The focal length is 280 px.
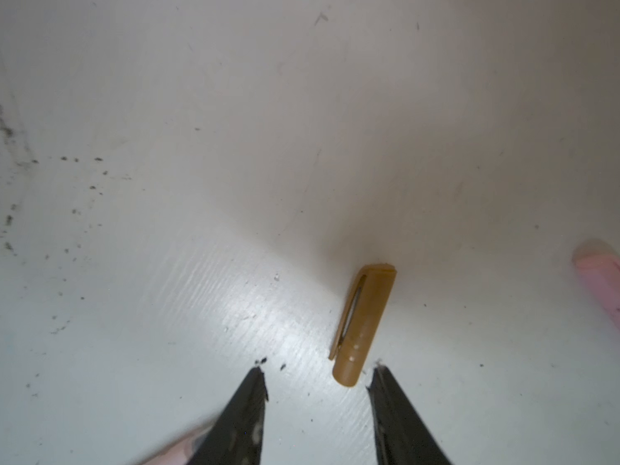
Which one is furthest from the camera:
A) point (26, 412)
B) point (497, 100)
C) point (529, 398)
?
point (26, 412)

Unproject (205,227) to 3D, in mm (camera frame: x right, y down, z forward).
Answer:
(-52, -3, 141)

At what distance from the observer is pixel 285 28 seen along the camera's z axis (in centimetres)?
12.1

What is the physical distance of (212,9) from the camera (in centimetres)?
12.3

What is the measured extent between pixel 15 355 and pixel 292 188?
0.599ft

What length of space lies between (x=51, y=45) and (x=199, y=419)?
0.192 m

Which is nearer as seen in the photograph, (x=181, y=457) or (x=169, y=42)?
(x=169, y=42)

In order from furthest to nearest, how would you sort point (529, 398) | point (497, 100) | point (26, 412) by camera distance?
point (26, 412)
point (529, 398)
point (497, 100)

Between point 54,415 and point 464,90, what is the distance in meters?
0.272

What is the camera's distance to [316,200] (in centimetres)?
13.3

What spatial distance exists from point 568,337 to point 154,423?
221mm

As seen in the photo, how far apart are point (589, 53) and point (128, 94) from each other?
0.204m

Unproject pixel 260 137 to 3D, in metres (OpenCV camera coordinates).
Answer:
(-0.023, -0.042, 0.130)

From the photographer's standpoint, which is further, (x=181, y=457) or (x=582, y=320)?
(x=181, y=457)

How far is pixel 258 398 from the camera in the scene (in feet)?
0.272

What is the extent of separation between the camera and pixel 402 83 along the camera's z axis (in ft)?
0.394

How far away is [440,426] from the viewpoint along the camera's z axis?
0.146m

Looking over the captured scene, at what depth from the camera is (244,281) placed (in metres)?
0.143

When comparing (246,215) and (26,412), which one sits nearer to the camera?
(246,215)

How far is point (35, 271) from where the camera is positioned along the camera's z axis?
0.155m

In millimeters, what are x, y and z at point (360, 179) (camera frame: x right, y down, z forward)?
(24, -23, 129)

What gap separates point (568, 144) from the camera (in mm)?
117

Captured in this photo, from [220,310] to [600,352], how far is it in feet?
0.615
